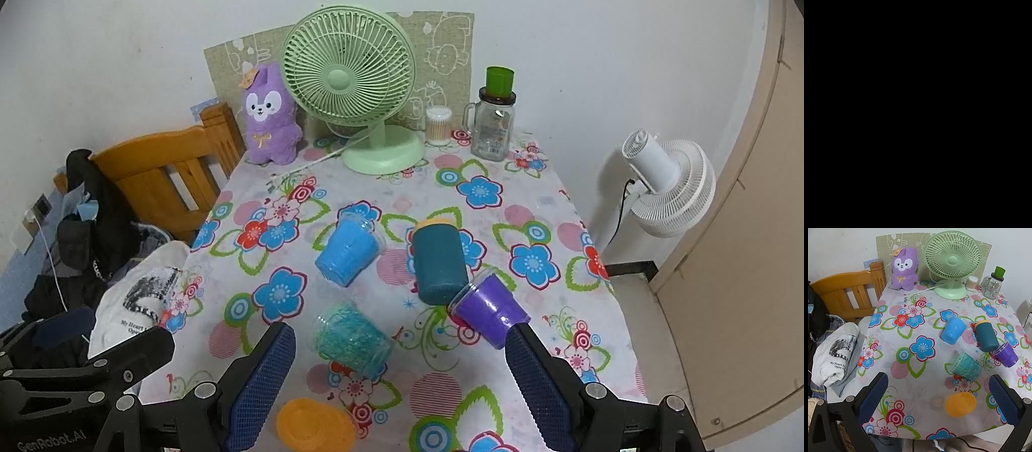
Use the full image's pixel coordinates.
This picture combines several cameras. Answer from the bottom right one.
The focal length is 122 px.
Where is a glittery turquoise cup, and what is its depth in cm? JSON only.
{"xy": [966, 365], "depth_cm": 30.6}
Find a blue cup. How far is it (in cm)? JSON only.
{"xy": [953, 330], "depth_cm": 37.8}
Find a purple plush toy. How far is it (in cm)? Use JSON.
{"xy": [904, 269], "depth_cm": 48.4}
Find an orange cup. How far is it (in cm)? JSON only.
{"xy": [960, 404], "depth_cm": 23.3}
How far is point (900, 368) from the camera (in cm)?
34.5
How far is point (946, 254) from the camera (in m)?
0.343
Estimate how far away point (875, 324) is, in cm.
42.9
